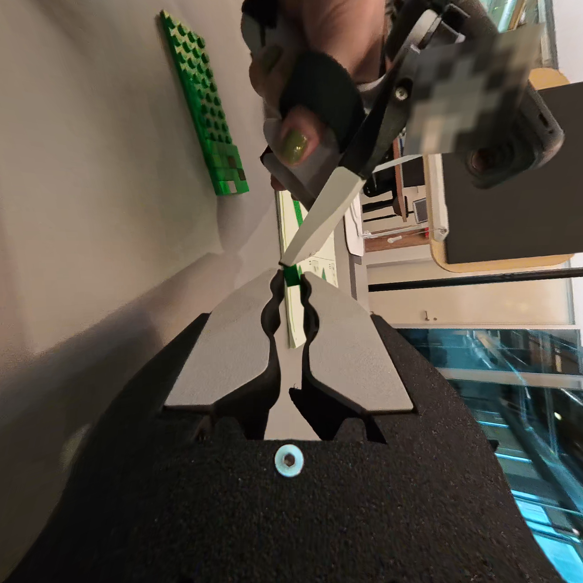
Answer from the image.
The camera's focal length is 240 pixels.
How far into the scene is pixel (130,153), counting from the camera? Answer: Around 4.5 in.
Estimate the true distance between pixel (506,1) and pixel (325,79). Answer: Around 214.6 in.
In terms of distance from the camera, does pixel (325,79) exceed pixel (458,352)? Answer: No.
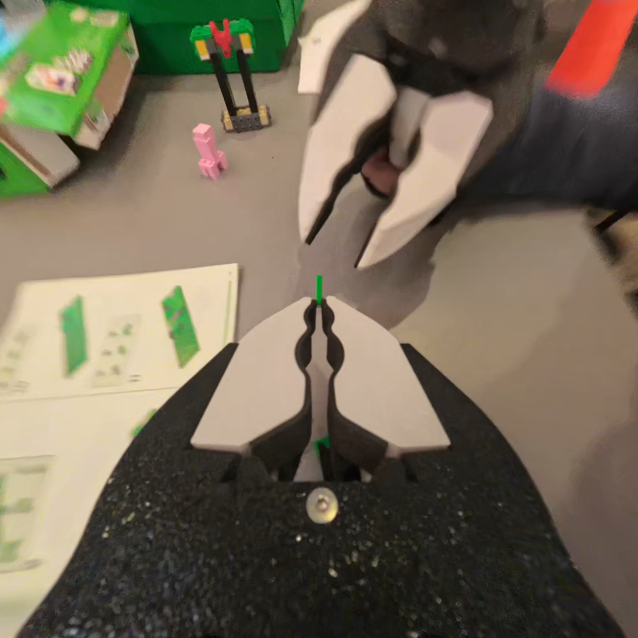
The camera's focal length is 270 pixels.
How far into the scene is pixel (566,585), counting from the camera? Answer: Around 1.7 in.
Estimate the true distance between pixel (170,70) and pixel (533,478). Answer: Around 22.8 in.
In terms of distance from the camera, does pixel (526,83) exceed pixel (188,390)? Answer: Yes.
